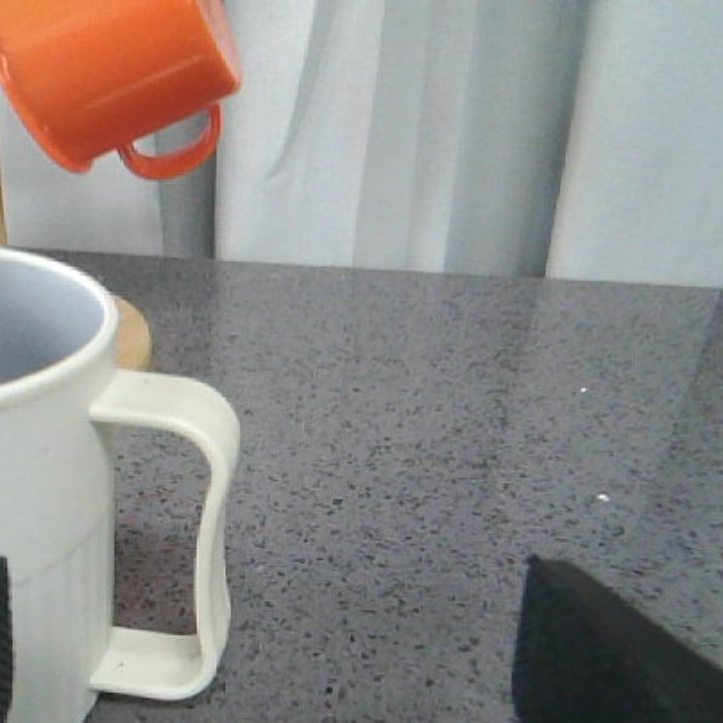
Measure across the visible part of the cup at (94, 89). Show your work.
Physical size ≈ 7.6 cm
Endpoints: (6, 89), (235, 89)
Apparent size = 235 - 6 = 229 px
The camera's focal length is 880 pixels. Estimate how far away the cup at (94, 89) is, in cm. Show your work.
Depth = focal length * physical size / apparent size = 880 * 7.6 / 229 = 29.2 cm
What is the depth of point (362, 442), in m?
0.32
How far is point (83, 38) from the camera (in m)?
0.29
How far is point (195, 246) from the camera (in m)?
0.50
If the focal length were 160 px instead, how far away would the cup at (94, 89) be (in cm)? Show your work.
Depth = focal length * physical size / apparent size = 160 * 7.6 / 229 = 5.3 cm
